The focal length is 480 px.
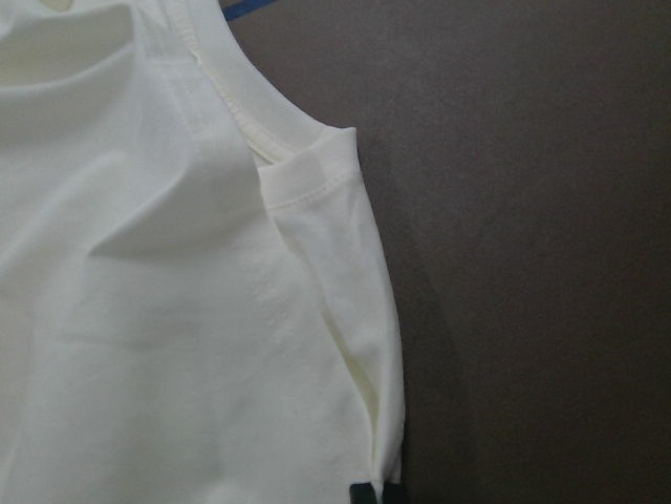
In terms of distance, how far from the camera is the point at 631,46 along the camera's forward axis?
0.204 meters

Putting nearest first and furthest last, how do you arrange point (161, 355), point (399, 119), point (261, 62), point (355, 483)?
point (355, 483)
point (161, 355)
point (399, 119)
point (261, 62)

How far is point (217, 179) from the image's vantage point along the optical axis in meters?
0.189

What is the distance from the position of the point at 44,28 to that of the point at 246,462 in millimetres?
211

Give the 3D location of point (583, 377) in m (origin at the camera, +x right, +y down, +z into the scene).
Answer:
(0.083, 0.043, 0.162)

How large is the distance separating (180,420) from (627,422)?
0.500ft

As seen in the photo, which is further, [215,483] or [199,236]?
[199,236]

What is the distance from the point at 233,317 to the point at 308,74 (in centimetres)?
12.1

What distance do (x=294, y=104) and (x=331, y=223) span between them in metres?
0.068

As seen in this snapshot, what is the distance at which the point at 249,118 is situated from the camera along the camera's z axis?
8.94 inches

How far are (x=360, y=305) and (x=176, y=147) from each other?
9.6cm

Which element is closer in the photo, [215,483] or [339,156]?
[215,483]

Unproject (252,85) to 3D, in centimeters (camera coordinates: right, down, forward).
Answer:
(-4.1, -7.9, 23.3)

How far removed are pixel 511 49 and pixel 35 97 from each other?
22.6 centimetres

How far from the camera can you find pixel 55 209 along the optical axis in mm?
222

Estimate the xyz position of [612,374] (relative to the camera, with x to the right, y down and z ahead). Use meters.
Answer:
(0.092, 0.041, 0.161)

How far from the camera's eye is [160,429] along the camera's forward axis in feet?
0.580

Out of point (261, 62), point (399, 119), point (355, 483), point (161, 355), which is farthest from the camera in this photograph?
point (261, 62)

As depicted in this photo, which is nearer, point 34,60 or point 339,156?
point 339,156

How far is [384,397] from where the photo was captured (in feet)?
0.542

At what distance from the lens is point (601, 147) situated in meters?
0.191

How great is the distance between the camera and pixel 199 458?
0.570ft

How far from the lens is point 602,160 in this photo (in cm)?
18.8
